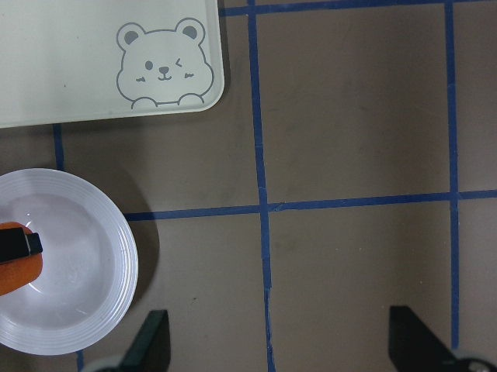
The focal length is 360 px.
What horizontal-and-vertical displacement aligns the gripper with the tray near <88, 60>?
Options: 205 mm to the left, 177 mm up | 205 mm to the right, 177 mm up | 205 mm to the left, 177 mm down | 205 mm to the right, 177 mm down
205 mm to the left, 177 mm up
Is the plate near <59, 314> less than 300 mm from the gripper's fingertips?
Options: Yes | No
No
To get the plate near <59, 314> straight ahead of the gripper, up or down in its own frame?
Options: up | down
down
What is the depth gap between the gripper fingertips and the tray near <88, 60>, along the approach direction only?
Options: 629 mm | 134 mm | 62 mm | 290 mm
290 mm
